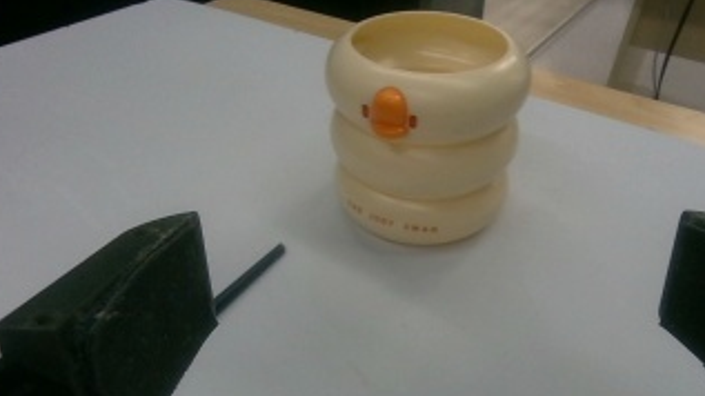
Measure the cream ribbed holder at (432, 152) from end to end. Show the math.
Actual span ≈ 12.8 cm
Edges: (429, 12), (429, 243)
Apparent span = 243 − 12 = 231 px
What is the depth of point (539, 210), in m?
0.30
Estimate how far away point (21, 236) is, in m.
0.28
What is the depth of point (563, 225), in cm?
29.1
